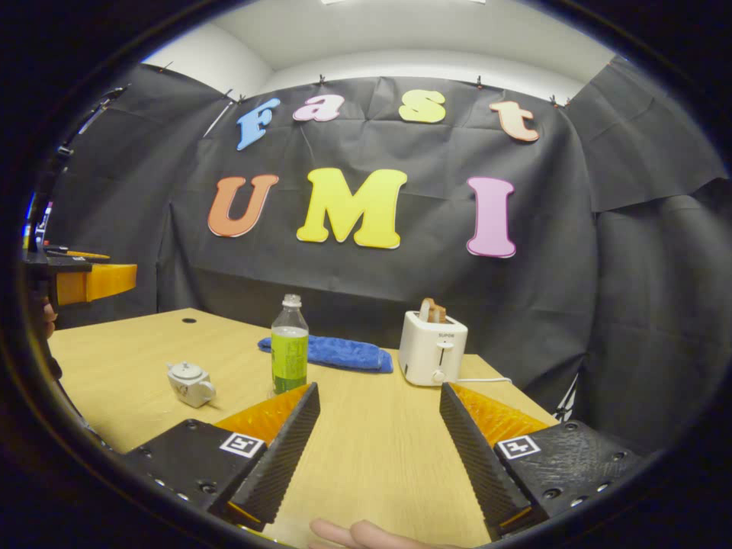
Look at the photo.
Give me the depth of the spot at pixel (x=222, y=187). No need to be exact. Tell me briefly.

94 cm.

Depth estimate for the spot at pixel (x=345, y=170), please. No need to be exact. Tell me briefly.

Estimated at 83 cm.

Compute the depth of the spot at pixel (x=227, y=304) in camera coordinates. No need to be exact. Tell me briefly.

Close to 87 cm.

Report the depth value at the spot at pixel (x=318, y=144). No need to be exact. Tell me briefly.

86 cm or so.

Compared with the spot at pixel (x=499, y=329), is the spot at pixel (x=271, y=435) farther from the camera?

No.

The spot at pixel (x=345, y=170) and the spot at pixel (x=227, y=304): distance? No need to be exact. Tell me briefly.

75 cm or so.

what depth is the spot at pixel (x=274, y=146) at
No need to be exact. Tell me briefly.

91 cm from the camera.

